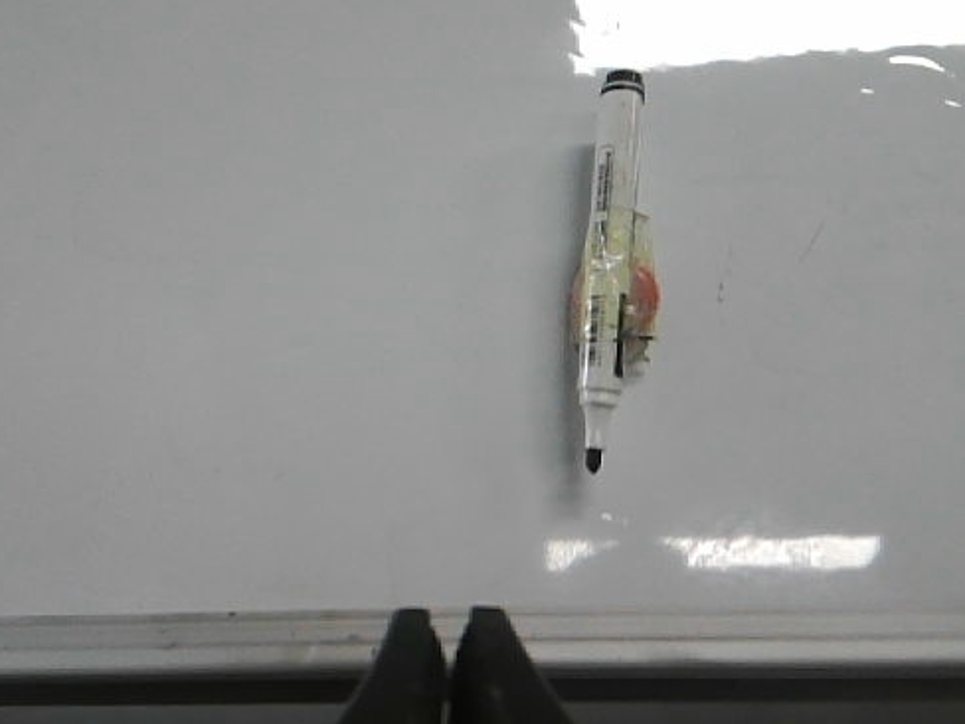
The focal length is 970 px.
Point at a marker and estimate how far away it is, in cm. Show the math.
Position in the image: (615, 287)
Endpoints: (580, 271), (651, 271)
Apparent span = 651 - 580 = 71 px
Actual span ≈ 2.5 cm
Depth = focal length * actual span / apparent span = 970 * 2.5 / 71 = 34.2 cm
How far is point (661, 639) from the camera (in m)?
0.315
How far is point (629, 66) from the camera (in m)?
0.361
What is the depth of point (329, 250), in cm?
35.0
